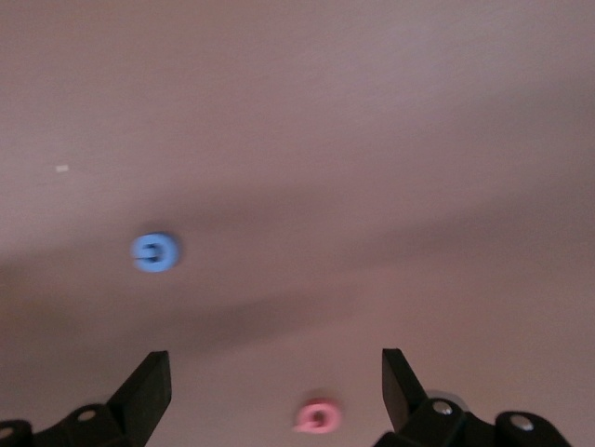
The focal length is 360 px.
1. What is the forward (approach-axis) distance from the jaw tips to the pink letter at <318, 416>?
5.7 in
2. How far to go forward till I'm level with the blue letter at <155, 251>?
4.8 in
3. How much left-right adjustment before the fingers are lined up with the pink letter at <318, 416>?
1.1 in to the right
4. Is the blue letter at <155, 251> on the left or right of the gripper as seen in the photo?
left
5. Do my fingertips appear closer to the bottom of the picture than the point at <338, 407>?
no
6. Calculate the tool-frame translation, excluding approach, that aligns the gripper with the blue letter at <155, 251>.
4.0 in to the left, 1.0 in up
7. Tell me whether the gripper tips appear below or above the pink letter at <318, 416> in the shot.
above
